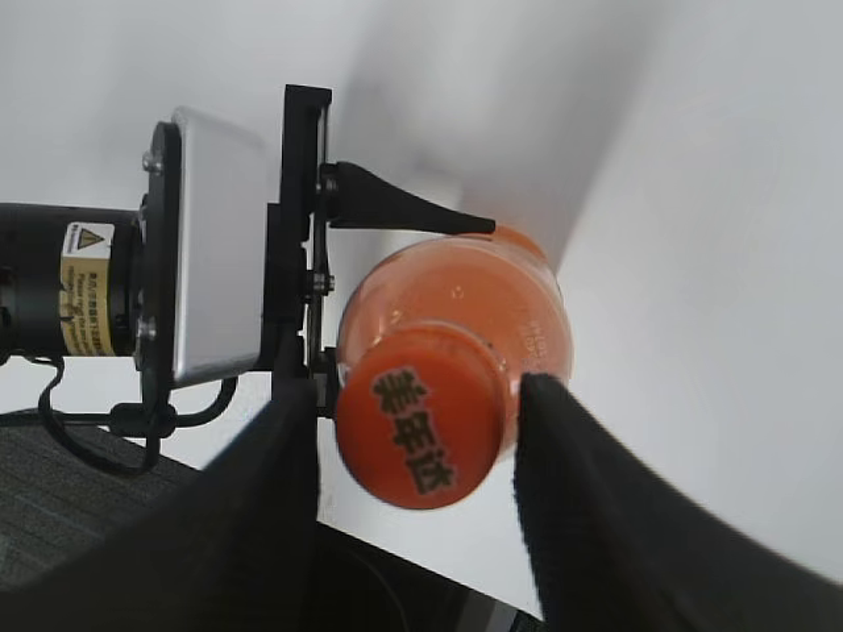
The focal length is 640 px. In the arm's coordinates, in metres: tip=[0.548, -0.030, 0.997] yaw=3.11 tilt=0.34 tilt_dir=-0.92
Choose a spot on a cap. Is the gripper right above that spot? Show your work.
Cap: at (419, 432)
Where the gripper would land: (418, 427)
Error right in the image ≈ 0.002 m
Error up in the image ≈ 0.004 m
Image right, in the arm's axes = (cos(yaw), sin(yaw)) = (cos(3.11), sin(3.11)) = (-1.000, 0.032)
Image up, in the arm's axes = (-sin(yaw), cos(yaw)) = (-0.032, -1.000)
Move = error right × image right + error up × image up = 0.002 × (-1.000, 0.032) + 0.004 × (-0.032, -1.000) = (-0.002, -0.004) m
Target = tip + move = (0.548, -0.030) + (-0.002, -0.004) = (0.546, -0.034) m
Length of the move = √((-0.002)² + (-0.004)²) = 0.004 m
Lined up (within 0.02 m)? 0.004 < 0.02, so yes
